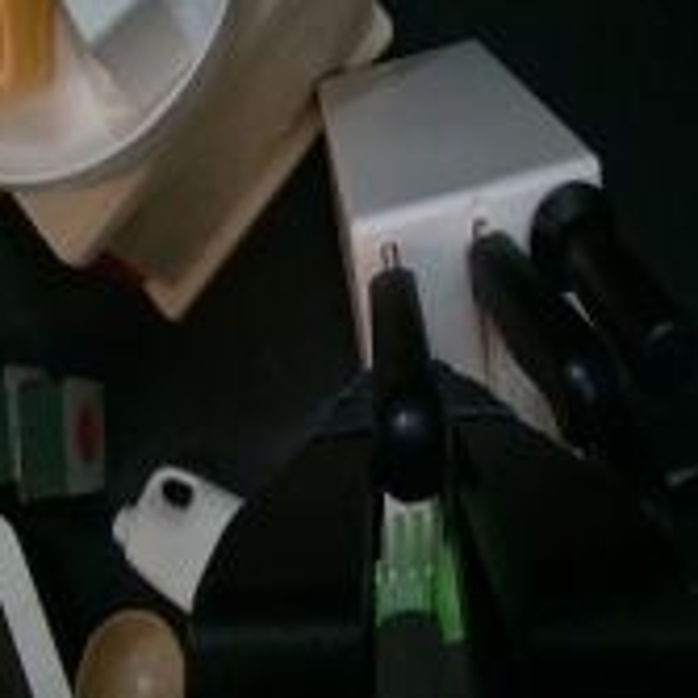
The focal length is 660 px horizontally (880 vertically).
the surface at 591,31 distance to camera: 344 millimeters
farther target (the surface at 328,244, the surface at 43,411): The surface at 328,244
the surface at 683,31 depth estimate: 342 millimeters
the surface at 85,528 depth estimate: 323 millimeters
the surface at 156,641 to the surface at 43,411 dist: 92 millimeters
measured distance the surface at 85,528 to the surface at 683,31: 364 millimeters
